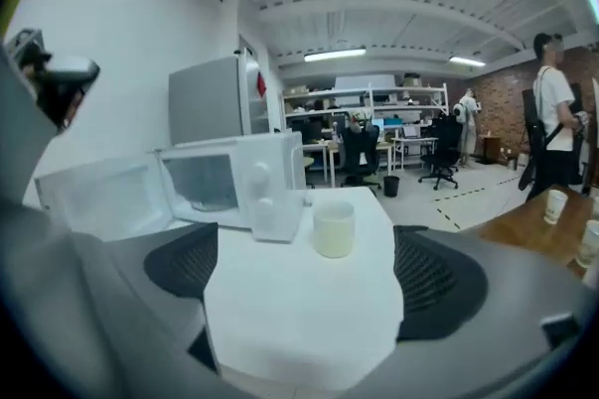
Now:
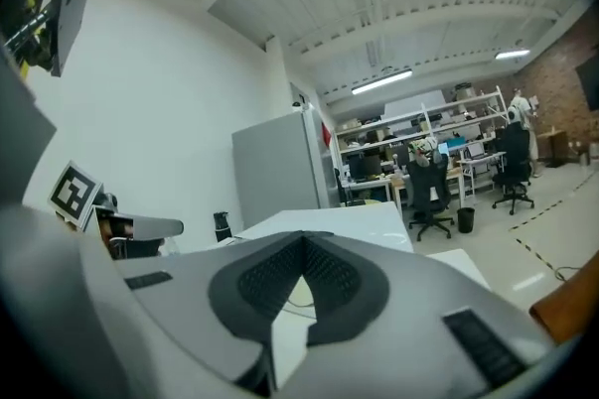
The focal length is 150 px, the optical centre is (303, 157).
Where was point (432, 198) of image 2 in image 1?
[361, 162]
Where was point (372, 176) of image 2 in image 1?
[312, 140]
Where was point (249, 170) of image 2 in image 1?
[182, 110]
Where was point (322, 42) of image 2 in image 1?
[282, 2]
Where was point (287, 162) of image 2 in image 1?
[217, 102]
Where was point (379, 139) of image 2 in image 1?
[324, 108]
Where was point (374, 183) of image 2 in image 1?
[313, 146]
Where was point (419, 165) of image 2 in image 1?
[352, 131]
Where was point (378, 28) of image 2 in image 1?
[342, 2]
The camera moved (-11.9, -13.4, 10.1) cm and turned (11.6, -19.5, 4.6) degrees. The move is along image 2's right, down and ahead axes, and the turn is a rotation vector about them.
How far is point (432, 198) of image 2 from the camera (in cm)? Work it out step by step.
Same point in image 1: (361, 162)
Lens distortion: too large to triangulate
Depth ≈ 144.2 cm
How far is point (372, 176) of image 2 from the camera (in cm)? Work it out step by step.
Same point in image 1: (312, 140)
Lens distortion: small
Corrected for the turn = (312, 140) rotated by (-11.6, 19.5, -4.6) degrees = (366, 168)
Parallax in y = 168 − 176 = -8 px, too small to triangulate
Depth ≈ 277.2 cm
